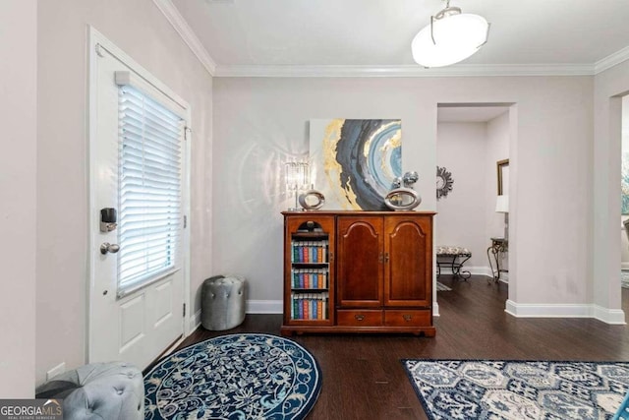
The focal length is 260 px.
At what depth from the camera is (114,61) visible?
5.31ft

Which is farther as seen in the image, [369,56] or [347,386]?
[369,56]

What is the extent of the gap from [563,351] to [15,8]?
12.9 ft

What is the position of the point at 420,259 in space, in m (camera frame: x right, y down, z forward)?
(1.05, 0.49, 2.60)

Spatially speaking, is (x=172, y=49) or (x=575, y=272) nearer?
(x=172, y=49)

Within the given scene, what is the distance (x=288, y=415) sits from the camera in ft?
5.18

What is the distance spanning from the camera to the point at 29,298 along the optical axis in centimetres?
84

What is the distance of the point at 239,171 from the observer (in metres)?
3.15

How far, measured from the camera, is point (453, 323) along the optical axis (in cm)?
288

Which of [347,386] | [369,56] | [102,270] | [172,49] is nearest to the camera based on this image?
[102,270]

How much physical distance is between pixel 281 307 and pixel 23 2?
3010 millimetres

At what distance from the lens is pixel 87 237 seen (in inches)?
57.1

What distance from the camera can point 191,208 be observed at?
2.65 m

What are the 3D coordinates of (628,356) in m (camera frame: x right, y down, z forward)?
(2.68, 1.25, 2.24)

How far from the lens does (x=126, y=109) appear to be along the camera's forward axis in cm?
172

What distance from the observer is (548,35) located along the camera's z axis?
8.27ft

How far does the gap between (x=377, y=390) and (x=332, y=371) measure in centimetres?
36

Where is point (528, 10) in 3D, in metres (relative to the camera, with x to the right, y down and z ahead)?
(1.78, -1.66, 2.17)

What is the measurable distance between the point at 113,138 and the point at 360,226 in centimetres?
206

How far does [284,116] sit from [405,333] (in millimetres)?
2730

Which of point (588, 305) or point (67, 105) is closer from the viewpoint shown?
point (67, 105)

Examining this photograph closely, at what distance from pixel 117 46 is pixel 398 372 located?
117 inches

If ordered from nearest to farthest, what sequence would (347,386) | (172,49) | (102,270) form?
1. (102,270)
2. (347,386)
3. (172,49)
